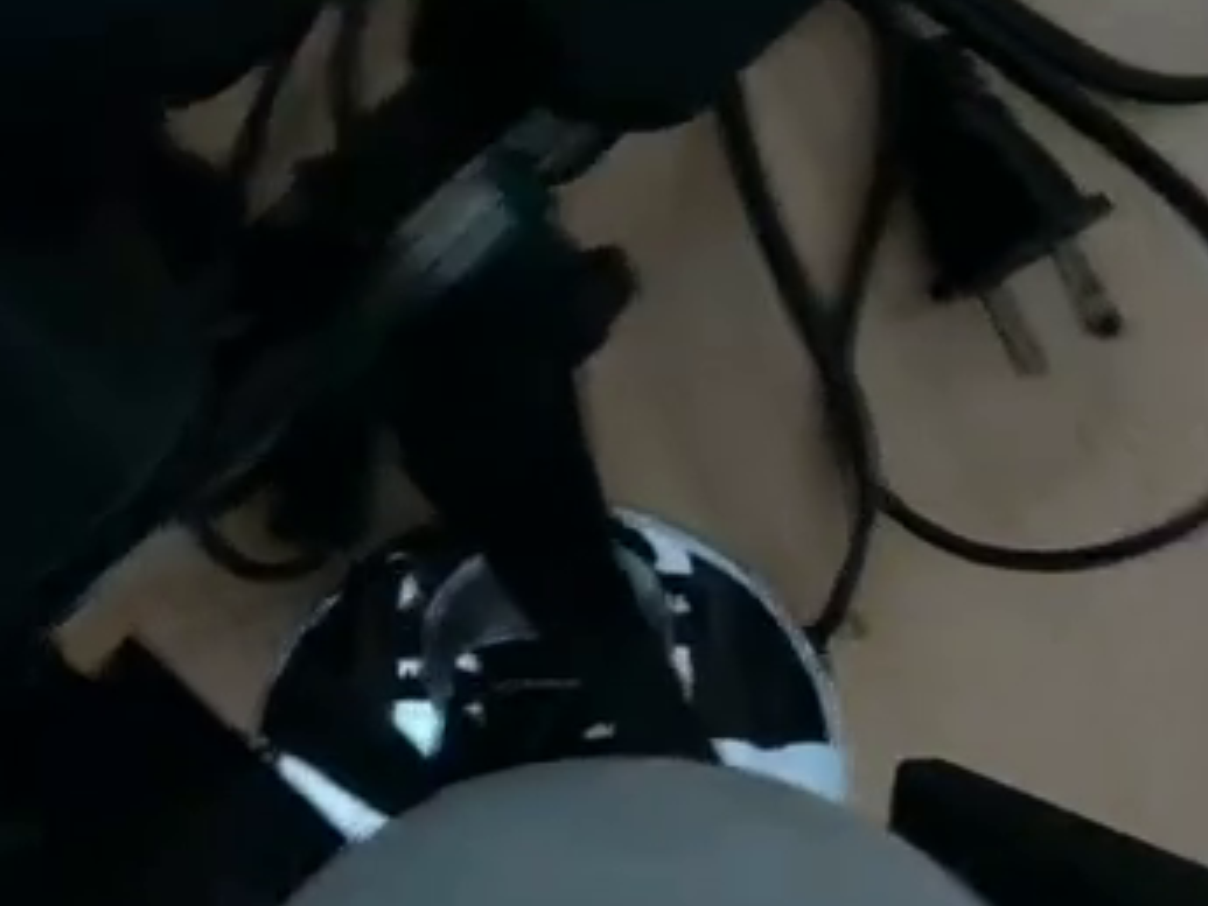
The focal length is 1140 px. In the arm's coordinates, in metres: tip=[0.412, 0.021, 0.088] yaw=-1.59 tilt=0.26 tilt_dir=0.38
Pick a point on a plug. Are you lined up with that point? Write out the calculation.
Plug: pixel (1006, 211)
Spot straight below the gripper: (559, 784)
Offset right in the picture ~ 0.069 m
Offset up in the picture ~ 0.069 m
Picture right, in the arm's axes = (cos(yaw), sin(yaw)) = (cos(-1.59), sin(-1.59)) = (-0.019, -1.000)
Picture up, in the arm's axes = (-sin(yaw), cos(yaw)) = (1.000, -0.019)
Move = offset right * picture right + offset up * picture up = 0.069 * (-0.019, -1.000) + 0.069 * (1.000, -0.019) = (0.068, -0.070) m
Goal = tip + move = (0.412, 0.021) + (0.068, -0.070) = (0.480, -0.049) m
Distance to move = sqrt(0.068**2 + (-0.070)**2) = 0.098 m
Lined up (within 0.02 m)? 0.098 >= 0.02, so no
